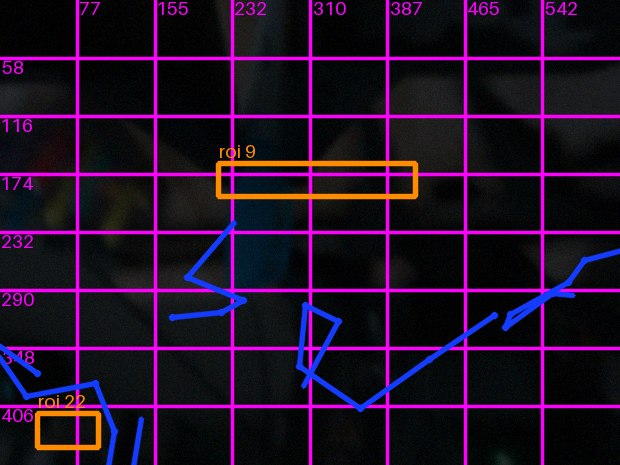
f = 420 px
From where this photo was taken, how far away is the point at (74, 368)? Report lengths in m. 3.40 meters
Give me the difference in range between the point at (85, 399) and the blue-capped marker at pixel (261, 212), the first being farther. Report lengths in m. 3.88 meters
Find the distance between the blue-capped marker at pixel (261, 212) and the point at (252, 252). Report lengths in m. 0.01 meters
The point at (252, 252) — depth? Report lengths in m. 0.10 meters
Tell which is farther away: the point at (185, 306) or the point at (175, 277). The point at (185, 306)
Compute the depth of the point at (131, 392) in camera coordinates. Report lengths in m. 3.74 meters
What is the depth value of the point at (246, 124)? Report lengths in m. 0.10 meters
